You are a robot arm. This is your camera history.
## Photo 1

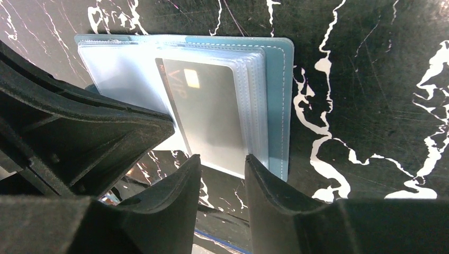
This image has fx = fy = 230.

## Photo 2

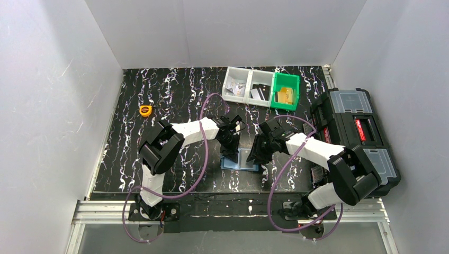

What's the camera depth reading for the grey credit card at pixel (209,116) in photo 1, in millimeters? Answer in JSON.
{"answer_mm": 144}

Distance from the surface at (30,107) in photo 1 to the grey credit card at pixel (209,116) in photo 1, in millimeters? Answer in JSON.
{"answer_mm": 89}

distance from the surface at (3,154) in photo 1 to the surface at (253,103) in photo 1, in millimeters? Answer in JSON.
{"answer_mm": 111}

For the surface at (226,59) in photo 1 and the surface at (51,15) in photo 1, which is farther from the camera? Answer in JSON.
{"answer": "surface at (51,15) in photo 1"}

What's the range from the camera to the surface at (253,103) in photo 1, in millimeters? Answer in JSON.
{"answer_mm": 120}

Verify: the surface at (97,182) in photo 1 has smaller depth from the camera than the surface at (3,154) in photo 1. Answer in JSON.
{"answer": false}

